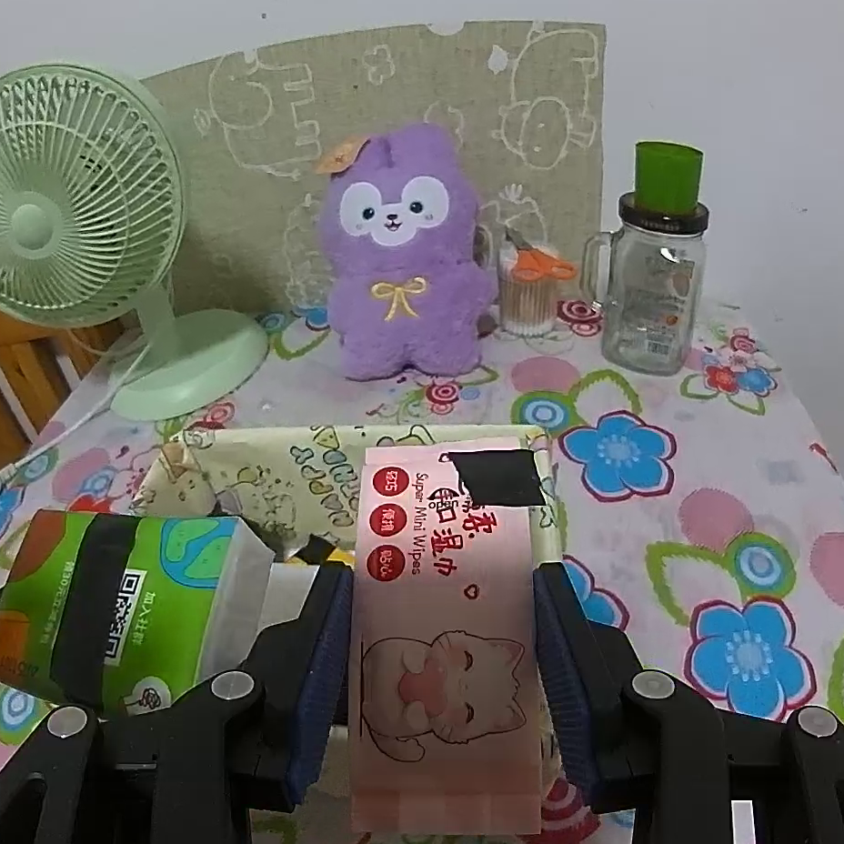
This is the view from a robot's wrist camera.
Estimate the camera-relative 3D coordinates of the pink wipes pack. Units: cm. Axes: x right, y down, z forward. (0.0, 4.5, 11.0)
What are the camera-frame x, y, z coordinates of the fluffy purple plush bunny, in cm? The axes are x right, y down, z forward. (-2.3, -11.3, 42.8)
